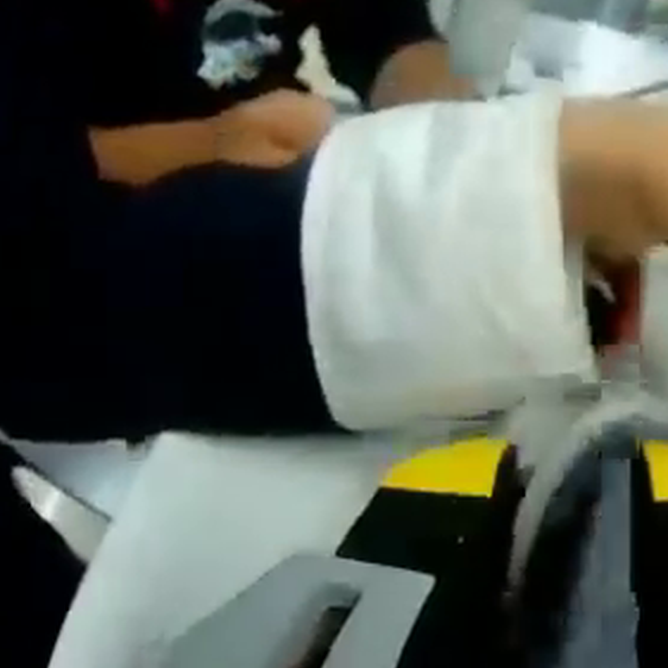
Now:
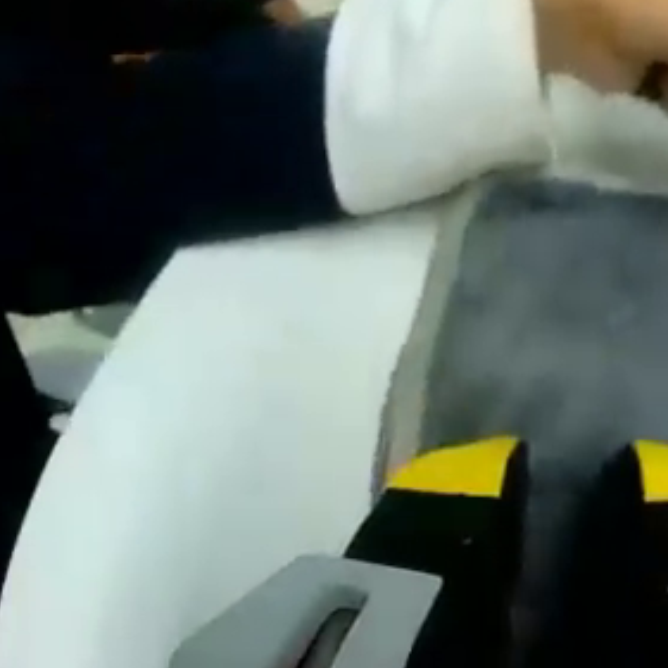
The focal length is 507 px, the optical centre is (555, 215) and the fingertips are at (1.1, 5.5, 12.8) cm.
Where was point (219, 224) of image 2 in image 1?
[209, 411]
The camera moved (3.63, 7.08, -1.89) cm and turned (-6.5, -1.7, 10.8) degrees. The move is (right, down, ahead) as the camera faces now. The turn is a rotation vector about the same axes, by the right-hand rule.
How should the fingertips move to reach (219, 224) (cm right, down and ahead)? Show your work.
Same point in image 1: (209, 411)
Lens distortion: too large to triangulate
Depth by eye ≈ 18.1 cm
Right of the camera ≈ -14.3 cm
Down from the camera ≈ 0.4 cm
From the fingertips = (right, down, depth) - fingertips = (-14.3, 0.4, 18.1) - (1.1, 5.5, 12.8) = (-15.4, -5.1, 5.3) cm
Would closing now pinch that exact spot? no
